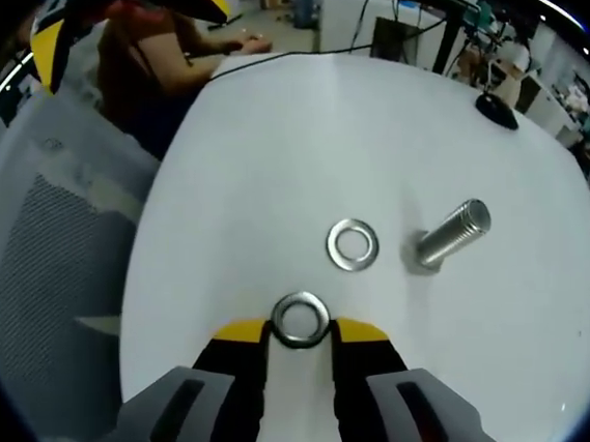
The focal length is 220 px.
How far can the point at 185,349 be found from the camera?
0.374ft

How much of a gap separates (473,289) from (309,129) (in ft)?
0.648

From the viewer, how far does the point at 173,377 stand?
0.049 meters

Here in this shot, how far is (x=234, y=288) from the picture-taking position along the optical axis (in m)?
0.133

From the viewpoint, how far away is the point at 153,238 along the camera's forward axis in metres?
0.149

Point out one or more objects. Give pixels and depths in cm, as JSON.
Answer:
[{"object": "bolt", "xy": [453, 234], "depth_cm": 9.0}]

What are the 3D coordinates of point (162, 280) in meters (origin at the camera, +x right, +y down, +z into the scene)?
(-0.096, 0.043, 0.135)

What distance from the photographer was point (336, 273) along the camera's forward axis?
5.31 inches

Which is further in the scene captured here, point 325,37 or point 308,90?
point 325,37

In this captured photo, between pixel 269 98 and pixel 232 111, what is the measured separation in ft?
0.140

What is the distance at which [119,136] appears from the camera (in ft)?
0.488

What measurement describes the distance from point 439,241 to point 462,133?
201mm

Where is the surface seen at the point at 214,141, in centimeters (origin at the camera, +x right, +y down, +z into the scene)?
(-7.7, -7.7, 19.1)

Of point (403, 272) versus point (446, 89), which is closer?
point (403, 272)

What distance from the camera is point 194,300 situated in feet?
0.423

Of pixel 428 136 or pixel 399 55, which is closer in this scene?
pixel 428 136

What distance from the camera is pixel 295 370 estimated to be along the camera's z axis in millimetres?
109

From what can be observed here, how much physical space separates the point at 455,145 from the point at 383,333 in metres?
0.221
